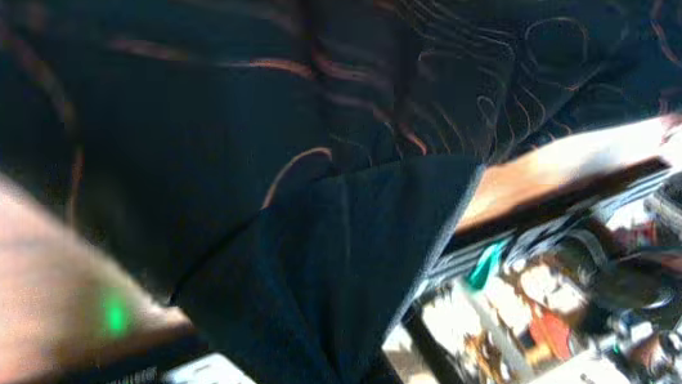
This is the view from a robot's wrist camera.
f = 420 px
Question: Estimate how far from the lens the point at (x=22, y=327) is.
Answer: 10.0 inches

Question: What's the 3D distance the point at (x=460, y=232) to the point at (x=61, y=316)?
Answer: 14.0 inches

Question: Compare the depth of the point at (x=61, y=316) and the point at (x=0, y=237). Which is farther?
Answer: The point at (x=61, y=316)

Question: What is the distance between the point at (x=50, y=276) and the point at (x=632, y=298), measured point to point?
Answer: 20.5 inches

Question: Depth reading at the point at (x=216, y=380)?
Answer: 13.0 inches

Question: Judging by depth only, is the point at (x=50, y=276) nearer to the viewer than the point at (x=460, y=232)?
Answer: Yes

